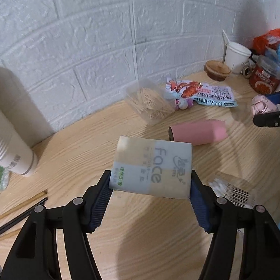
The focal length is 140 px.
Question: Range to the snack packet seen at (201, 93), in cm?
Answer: The camera is 27.6 cm from the snack packet seen at (201, 93).

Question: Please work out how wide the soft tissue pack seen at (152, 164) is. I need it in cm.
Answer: Best guess: 5.9 cm.

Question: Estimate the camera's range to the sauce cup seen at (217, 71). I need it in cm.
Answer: It's about 29.9 cm away.

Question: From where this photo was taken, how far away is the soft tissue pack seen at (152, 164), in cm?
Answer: I'd estimate 10.3 cm.

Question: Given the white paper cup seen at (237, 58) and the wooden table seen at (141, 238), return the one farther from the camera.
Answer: Farther: the white paper cup

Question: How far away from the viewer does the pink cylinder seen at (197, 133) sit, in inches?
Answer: Looks like 7.8 in.

